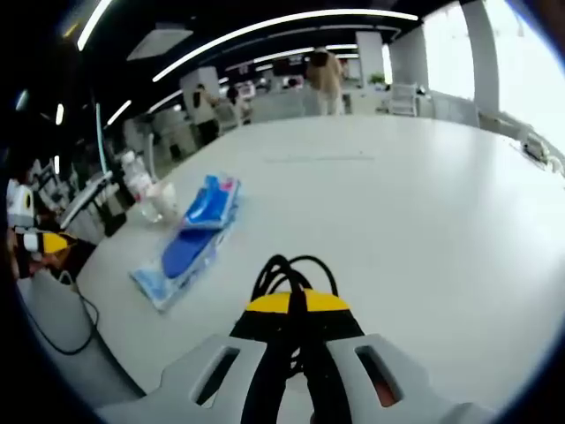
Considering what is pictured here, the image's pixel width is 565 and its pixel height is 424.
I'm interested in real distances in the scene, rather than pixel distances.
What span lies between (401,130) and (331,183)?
0.486 metres

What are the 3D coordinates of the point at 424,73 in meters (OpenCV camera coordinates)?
(2.989, -3.000, 2.572)

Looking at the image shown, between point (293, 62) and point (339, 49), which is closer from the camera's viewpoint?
point (293, 62)

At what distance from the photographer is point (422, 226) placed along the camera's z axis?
22.5 centimetres

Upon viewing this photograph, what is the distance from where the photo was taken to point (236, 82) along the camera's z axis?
293.2cm

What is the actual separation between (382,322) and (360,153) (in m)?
0.413

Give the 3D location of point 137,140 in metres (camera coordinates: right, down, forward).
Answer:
(-3.661, -1.577, 3.124)

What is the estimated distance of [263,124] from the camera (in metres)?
1.006

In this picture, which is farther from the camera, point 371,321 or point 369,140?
point 369,140

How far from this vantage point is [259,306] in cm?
8.3

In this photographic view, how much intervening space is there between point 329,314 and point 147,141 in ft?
5.605

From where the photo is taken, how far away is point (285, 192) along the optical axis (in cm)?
35.9

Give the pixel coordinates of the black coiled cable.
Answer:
(284, 272)

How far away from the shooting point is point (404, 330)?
127 millimetres

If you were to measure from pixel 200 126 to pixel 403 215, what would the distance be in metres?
3.478

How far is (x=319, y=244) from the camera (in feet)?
0.795

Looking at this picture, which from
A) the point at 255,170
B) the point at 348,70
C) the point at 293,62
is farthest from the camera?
the point at 348,70

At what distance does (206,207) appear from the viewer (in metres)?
0.295
